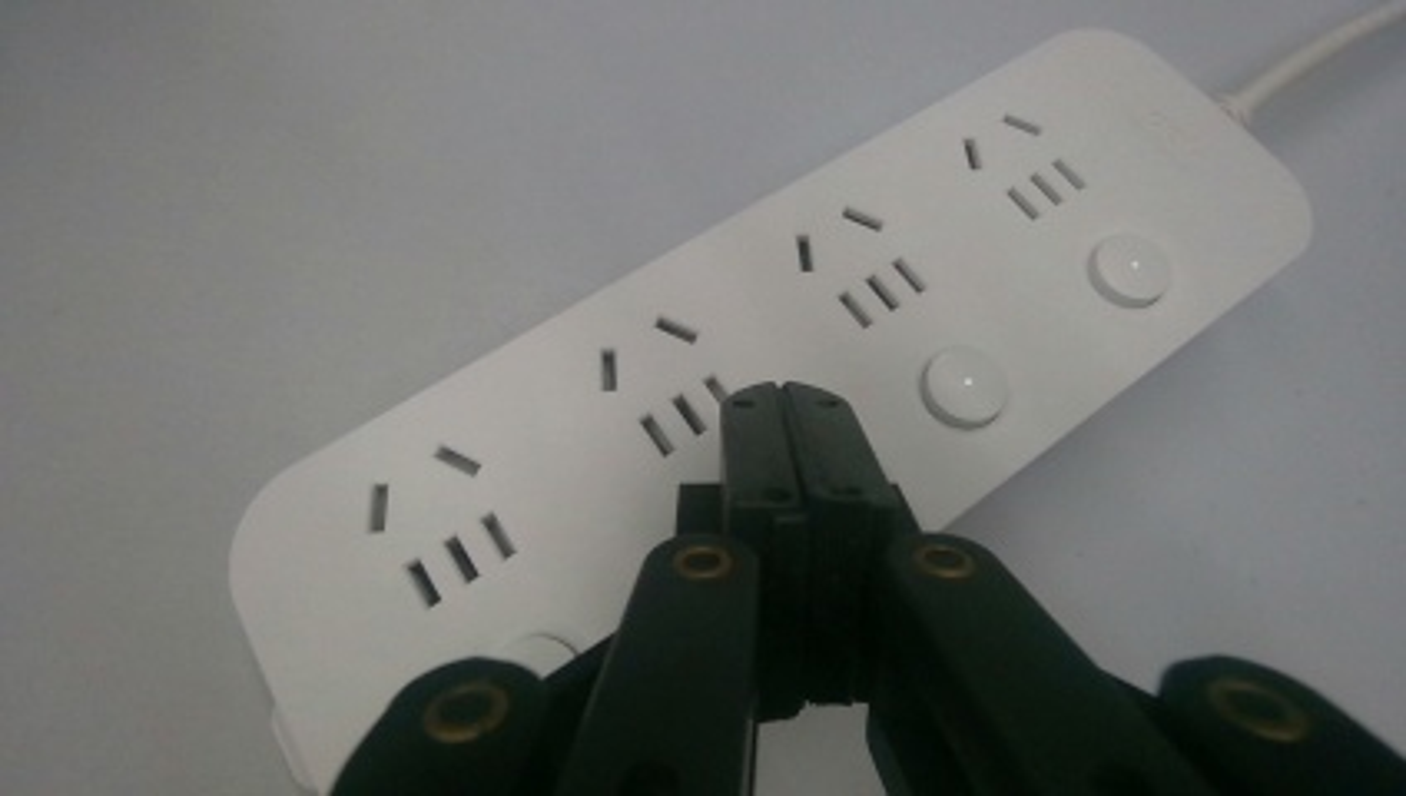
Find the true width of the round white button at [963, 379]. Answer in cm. ~1.4cm
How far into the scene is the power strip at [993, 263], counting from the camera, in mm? ~134mm
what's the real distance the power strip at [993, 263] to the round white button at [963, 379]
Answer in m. ~0.026m
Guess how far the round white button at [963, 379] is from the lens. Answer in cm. ~12.3cm
